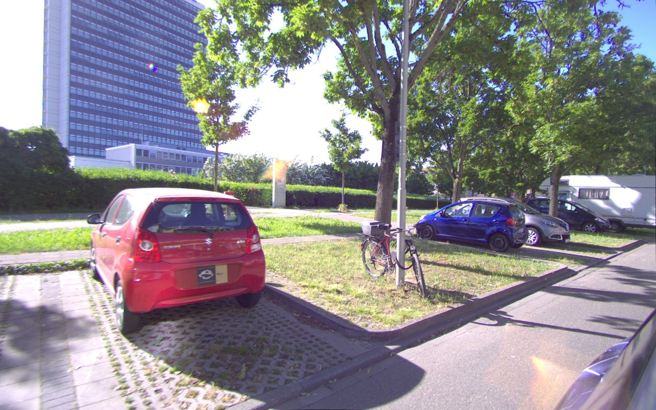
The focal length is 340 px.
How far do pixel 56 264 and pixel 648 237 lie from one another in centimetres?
2128

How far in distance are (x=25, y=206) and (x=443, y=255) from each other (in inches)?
589

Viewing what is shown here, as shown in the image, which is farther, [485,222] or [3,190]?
[3,190]

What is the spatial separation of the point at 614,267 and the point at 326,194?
67.4 ft

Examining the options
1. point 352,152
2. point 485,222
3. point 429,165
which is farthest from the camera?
point 429,165

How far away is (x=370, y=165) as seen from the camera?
66.9 meters

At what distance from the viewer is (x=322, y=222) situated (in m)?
13.2

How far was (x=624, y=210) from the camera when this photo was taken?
17618 mm

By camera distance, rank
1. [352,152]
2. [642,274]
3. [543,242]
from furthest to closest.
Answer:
[352,152] > [543,242] > [642,274]

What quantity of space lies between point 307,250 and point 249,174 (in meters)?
38.5

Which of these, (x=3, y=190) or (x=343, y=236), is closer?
(x=343, y=236)

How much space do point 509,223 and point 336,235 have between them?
5.08 metres

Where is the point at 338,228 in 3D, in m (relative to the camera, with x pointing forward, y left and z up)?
(11.86, -0.52, -0.91)

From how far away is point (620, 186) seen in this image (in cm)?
1773

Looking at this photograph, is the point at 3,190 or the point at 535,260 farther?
the point at 3,190

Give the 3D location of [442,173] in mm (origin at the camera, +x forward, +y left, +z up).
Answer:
(38434, -13501, 3033)

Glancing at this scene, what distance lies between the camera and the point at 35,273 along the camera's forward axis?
5.28 meters

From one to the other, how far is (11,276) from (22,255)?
103cm

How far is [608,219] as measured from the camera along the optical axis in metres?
16.4

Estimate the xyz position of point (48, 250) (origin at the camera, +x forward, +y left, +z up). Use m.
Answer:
(6.51, 5.29, -0.91)

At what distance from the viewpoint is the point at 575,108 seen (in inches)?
478

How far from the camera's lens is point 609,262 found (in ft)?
29.4

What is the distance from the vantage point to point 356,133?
21.7 metres
